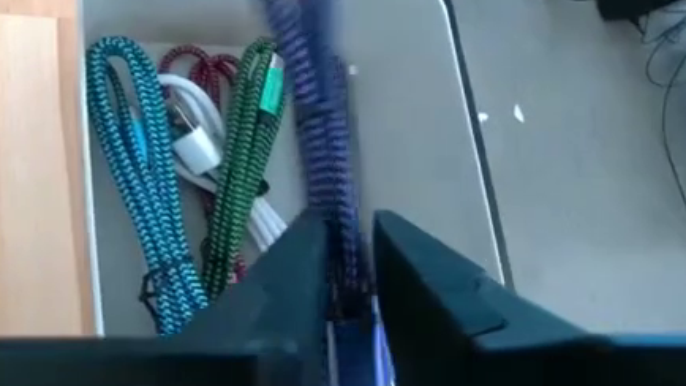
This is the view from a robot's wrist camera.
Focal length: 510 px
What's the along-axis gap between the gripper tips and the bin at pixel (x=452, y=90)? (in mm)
about 100mm

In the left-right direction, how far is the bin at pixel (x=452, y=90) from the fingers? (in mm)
right by 47mm

